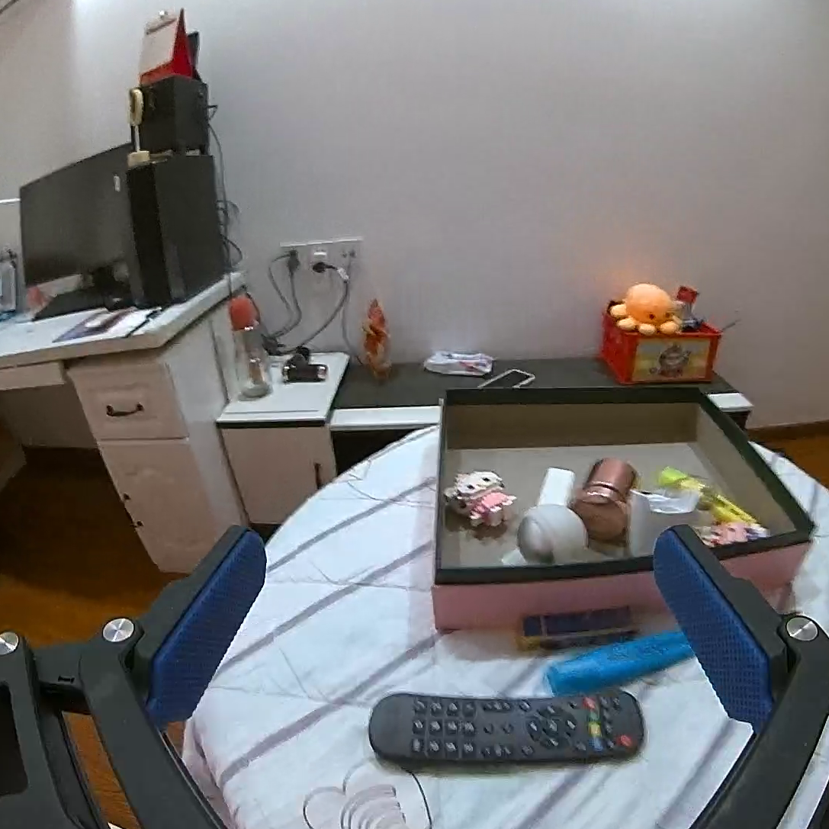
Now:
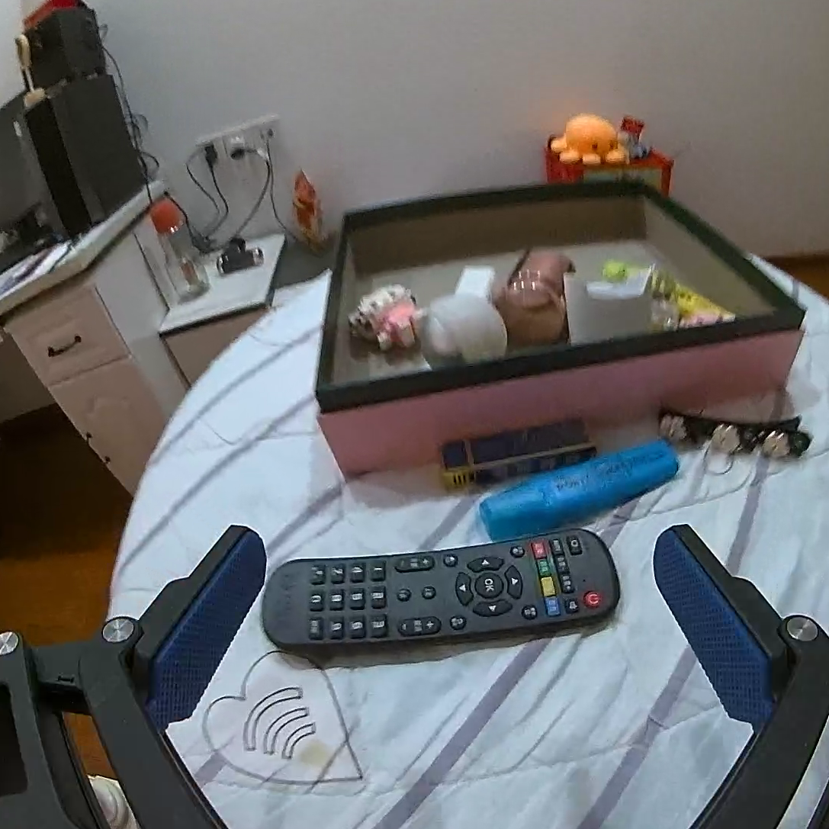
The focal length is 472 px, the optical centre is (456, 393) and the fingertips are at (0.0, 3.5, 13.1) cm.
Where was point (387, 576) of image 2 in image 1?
[476, 713]
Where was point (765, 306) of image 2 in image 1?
[786, 521]
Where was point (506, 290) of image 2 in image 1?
[581, 493]
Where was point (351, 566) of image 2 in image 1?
[448, 703]
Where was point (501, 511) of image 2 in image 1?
[566, 673]
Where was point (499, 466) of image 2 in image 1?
[565, 638]
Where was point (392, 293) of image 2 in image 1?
[485, 478]
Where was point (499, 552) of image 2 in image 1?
[561, 703]
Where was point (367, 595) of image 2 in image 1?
[459, 725]
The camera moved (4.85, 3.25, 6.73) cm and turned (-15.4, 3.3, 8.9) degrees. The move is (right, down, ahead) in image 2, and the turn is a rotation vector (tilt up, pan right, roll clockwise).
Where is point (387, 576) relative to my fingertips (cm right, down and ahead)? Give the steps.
Match in image 1: (476, 713)
Lens distortion: too large to triangulate
Estimated depth ≈ 18.5 cm
Right of the camera ≈ -2.9 cm
Down from the camera ≈ 7.7 cm
Offset = (right, down, depth) - fingertips = (-2.9, 7.7, 18.5) - (0.0, 3.5, 13.1) = (-2.9, 4.2, 5.4) cm
Is that point where the fingertips would close? no
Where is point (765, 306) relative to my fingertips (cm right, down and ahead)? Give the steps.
Match in image 1: (786, 521)
Lens distortion: too large to triangulate
Estimated depth ≈ 25.5 cm
Right of the camera ≈ 20.1 cm
Down from the camera ≈ -5.7 cm
Offset = (right, down, depth) - fingertips = (20.1, -5.7, 25.5) - (0.0, 3.5, 13.1) = (20.1, -9.2, 12.4) cm
Is that point where the fingertips would close? no
